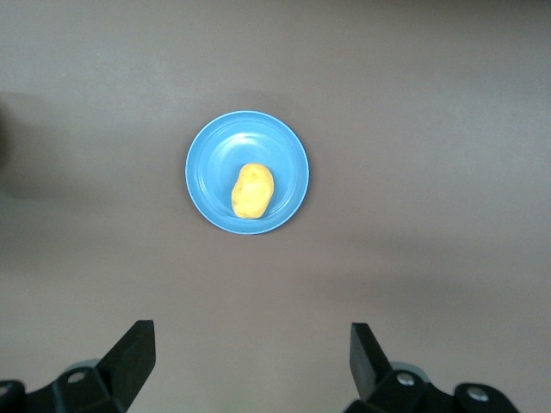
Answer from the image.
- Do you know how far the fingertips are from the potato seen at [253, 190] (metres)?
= 0.358
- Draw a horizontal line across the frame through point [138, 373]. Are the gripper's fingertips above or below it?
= above
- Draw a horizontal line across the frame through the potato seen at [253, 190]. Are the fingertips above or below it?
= below
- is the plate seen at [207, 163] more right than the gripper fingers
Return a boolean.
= false
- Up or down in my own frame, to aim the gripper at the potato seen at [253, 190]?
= up
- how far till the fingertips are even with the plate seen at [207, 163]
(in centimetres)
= 39.1
